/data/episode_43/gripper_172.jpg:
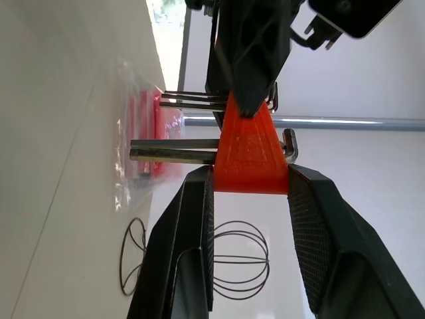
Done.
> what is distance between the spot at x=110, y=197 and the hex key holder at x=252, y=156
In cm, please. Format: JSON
{"answer_cm": 34.0}
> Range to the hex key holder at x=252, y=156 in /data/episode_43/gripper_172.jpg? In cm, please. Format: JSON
{"answer_cm": 9.7}
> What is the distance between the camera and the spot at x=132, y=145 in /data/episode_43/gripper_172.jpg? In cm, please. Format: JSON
{"answer_cm": 10.9}
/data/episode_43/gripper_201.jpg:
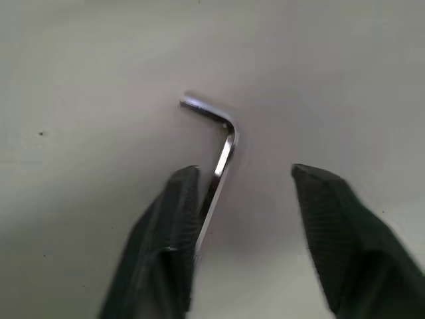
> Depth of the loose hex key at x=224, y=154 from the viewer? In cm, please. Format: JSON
{"answer_cm": 11.0}
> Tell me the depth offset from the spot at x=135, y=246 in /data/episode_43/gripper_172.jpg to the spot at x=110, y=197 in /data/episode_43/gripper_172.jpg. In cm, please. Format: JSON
{"answer_cm": -10.8}
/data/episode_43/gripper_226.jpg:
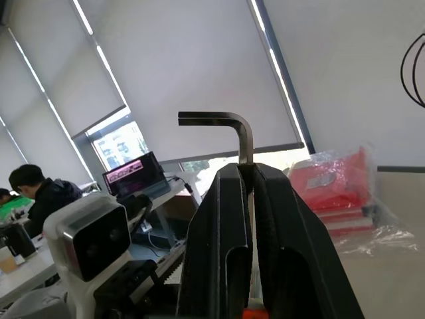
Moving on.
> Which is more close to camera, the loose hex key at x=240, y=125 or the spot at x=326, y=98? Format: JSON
{"answer": "loose hex key at x=240, y=125"}
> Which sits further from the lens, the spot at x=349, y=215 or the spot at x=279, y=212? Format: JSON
{"answer": "spot at x=349, y=215"}
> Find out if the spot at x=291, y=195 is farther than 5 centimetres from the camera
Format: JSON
{"answer": true}
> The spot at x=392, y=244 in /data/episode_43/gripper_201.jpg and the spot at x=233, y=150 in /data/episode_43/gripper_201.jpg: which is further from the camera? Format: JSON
{"answer": "spot at x=233, y=150 in /data/episode_43/gripper_201.jpg"}
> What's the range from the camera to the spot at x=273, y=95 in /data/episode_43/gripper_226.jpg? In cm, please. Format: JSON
{"answer_cm": 104.3}
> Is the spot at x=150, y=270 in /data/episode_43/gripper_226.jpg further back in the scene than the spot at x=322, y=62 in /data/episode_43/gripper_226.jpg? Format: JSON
{"answer": false}
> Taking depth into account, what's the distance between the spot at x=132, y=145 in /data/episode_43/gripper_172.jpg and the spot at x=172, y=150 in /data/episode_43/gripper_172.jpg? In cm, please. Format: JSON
{"answer_cm": 1.8}
